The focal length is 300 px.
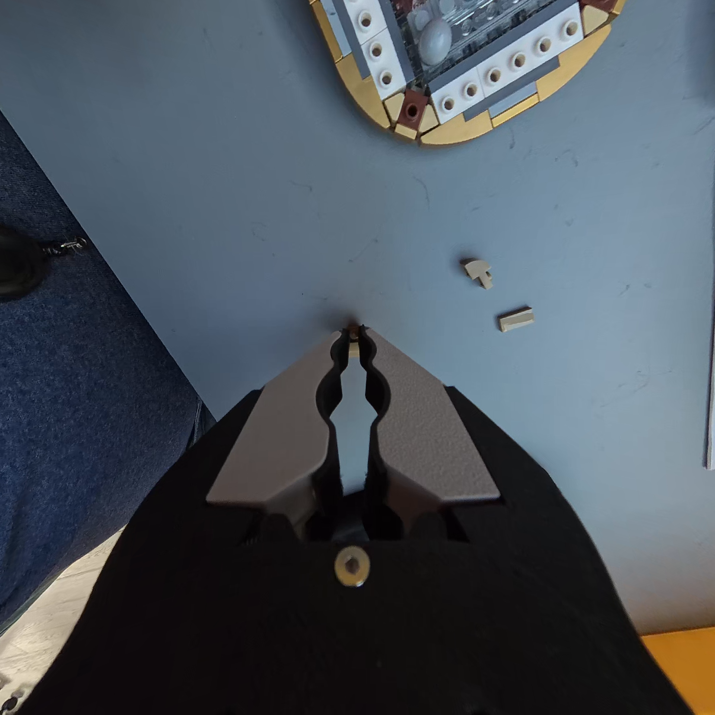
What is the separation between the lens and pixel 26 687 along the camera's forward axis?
2.055 metres

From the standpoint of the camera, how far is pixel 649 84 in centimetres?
11.4

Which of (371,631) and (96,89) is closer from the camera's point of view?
(371,631)

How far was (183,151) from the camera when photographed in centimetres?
12.8

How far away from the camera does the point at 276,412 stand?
0.284ft

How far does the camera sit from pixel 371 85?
0.103 meters

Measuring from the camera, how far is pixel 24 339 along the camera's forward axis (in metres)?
0.132

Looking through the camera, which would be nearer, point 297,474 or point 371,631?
point 371,631

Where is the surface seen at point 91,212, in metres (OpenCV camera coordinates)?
(-0.123, -0.067, 0.139)

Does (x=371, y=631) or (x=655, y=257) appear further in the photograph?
(x=655, y=257)

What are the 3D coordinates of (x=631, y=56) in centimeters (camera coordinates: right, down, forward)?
(10.1, -11.1, 11.1)

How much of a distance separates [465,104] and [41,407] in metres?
0.218

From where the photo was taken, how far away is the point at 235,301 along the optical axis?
155mm

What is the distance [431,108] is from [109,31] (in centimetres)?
12.4

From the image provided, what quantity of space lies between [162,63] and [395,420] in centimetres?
16.0

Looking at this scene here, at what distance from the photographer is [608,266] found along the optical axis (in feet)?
0.464

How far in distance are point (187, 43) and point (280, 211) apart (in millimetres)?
64

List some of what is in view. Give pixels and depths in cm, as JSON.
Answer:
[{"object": "grey table", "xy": [232, 174], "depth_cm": 13.1}]
